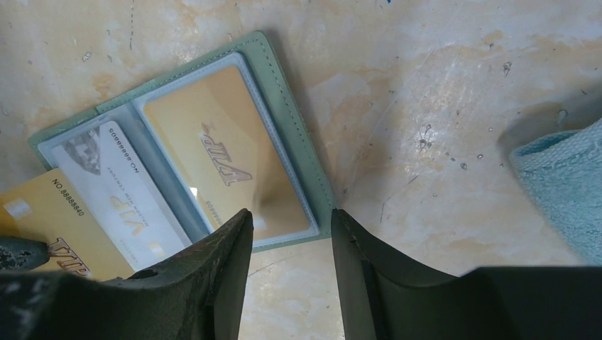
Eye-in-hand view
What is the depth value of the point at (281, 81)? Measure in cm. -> Around 13.3 cm.
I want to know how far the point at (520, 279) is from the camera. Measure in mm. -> Its depth is about 33 mm.
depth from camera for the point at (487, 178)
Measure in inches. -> Looks like 5.4 in.
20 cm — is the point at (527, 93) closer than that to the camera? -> Yes.
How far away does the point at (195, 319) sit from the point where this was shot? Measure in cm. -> Looks like 6.5 cm.
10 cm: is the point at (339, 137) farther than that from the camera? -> Yes.
